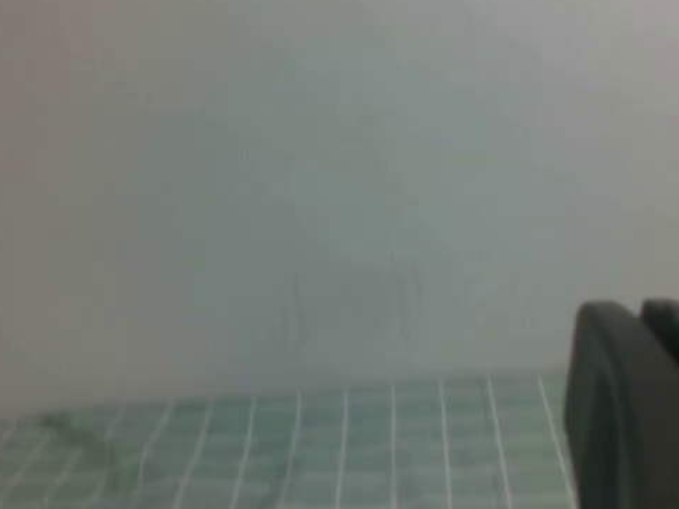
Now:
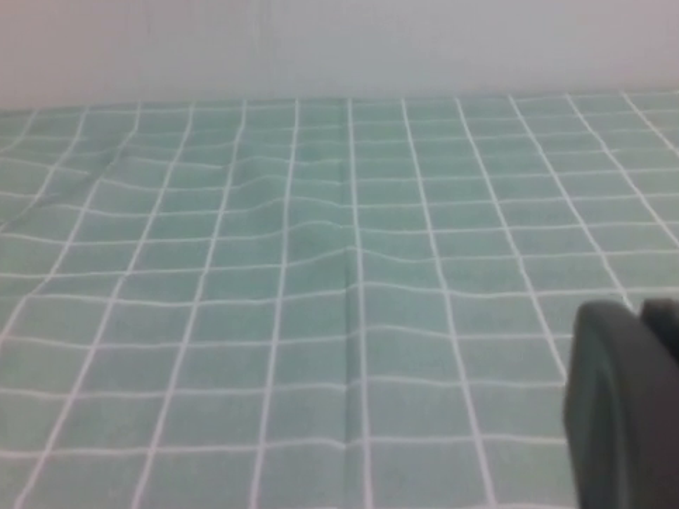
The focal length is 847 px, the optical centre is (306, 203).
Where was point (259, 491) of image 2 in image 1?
out of view
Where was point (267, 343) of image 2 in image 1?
out of view
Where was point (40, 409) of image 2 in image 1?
out of view
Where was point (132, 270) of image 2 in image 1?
out of view
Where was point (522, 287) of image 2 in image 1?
out of view
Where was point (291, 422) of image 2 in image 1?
out of view
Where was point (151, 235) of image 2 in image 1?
out of view
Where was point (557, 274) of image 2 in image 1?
out of view
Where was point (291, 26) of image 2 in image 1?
[429, 319]
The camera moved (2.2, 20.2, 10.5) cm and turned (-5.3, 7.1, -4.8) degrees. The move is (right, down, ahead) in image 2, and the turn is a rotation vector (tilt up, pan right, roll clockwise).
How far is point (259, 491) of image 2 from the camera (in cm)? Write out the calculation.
In image 1: out of view, so can't triangulate
Depth ≈ 35.0 cm
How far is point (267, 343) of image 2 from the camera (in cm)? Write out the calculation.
In image 1: out of view, so can't triangulate
Depth ≈ 44.3 cm
